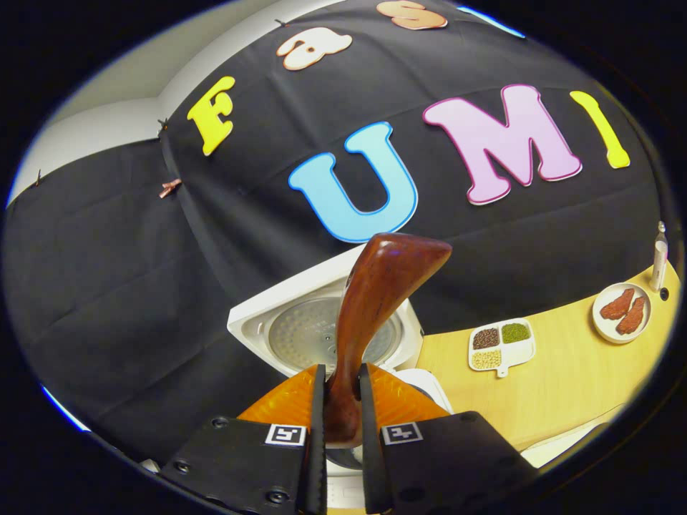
I wonder if point 489,393 is further away from the camera than the small divided dish at 501,345.
Answer:
no
Compute the norm of the vector from the wooden spoon at 375,314 to the small divided dish at 501,345. (in millimetres) Roughly is fine. Tell me briefly.
Answer:
Around 516mm, point to point.
How far do you reckon point 244,312 is from point 288,222? (in millimetres) Roughly is fine. Tell me briefly.
Answer:
About 433mm apart.
Between the wooden spoon at 375,314 and point 244,312, which is at greater depth? Tell me briefly.
Answer:
Point 244,312 is the farther one.
